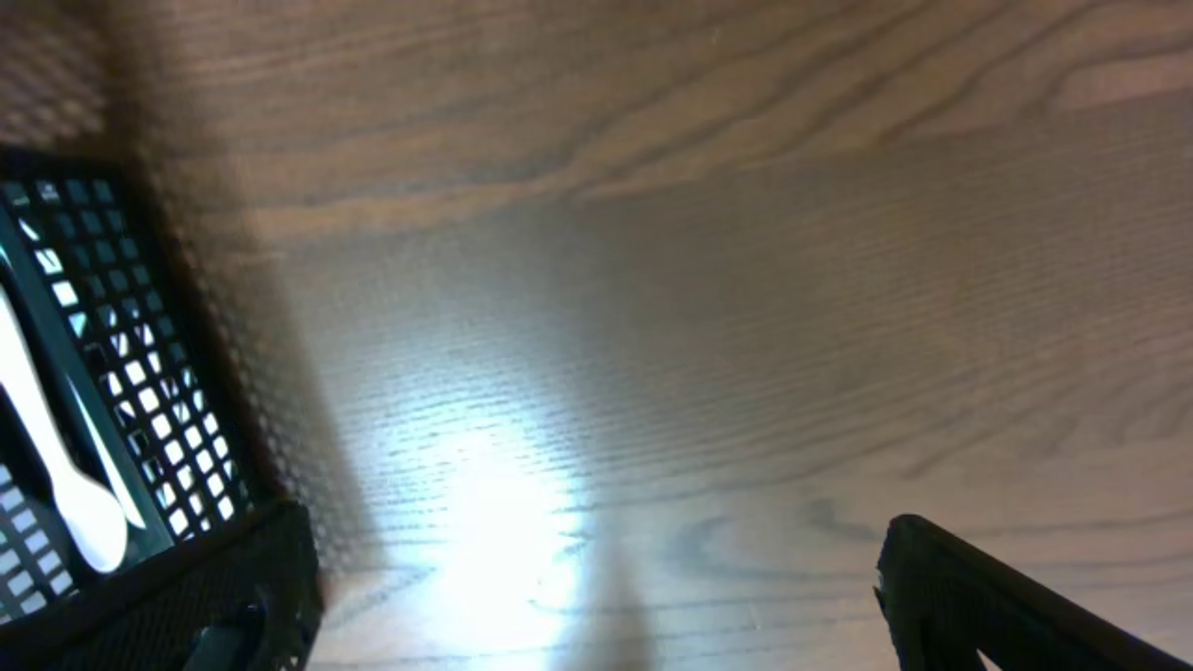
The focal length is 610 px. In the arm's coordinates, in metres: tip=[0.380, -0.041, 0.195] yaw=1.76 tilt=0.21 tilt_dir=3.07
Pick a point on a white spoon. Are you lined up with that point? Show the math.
White spoon: pixel (88, 506)
Going straight down, the gripper lands at: (570, 309)
Offset right in the picture: about -0.244 m
Offset up in the picture: about -0.098 m
Picture right, in the arm's axes = (cos(yaw), sin(yaw)) = (cos(1.76), sin(1.76)) = (-0.188, 0.982)
Picture up, in the arm's axes = (-sin(yaw), cos(yaw)) = (-0.982, -0.188)
Move = offset right * picture right + offset up * picture up = -0.244 * (-0.188, 0.982) + (-0.098) * (-0.982, -0.188) = (0.142, -0.221) m
Goal = tip + move = (0.380, -0.041) + (0.142, -0.221) = (0.522, -0.262) m
Distance to move = sqrt(0.142^2 + (-0.221)^2) = 0.263 m
Lined up (within 0.02 m)? 0.263 >= 0.02, so no
